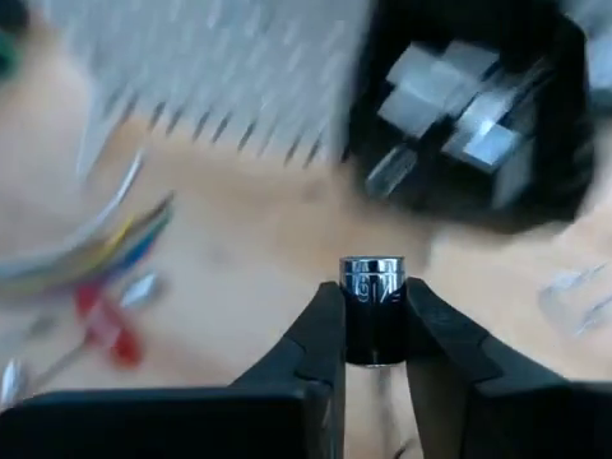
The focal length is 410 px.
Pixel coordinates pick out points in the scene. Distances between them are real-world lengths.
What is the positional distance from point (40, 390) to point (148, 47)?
0.927 feet

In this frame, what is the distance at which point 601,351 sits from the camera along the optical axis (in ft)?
1.088

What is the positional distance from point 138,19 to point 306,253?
0.705ft

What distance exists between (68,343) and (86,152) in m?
0.175

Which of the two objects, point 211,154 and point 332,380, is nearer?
point 332,380

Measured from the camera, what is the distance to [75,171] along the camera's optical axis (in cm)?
39.7

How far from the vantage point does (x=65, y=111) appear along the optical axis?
0.414 meters

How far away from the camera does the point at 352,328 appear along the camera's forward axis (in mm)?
94

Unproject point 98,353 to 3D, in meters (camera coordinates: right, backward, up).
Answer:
(-0.170, -0.350, -0.103)

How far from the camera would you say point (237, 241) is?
1.220 feet

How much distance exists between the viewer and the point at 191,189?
387mm

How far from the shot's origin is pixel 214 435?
0.036 meters

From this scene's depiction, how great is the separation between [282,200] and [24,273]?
231mm

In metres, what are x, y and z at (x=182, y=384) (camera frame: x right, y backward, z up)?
(-0.099, -0.340, -0.126)

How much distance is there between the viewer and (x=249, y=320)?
352mm

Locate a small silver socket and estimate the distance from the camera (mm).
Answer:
(372, 283), 95 mm

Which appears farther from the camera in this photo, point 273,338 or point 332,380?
point 273,338

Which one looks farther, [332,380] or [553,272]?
[553,272]
